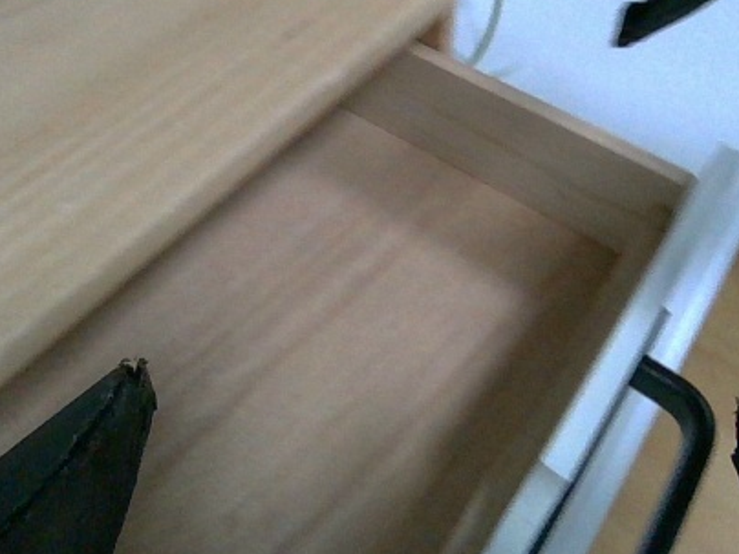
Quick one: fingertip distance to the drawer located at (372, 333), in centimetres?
19.0 cm.
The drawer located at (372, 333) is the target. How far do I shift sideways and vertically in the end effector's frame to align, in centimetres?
Left: 0.6 cm; down: 11.5 cm.
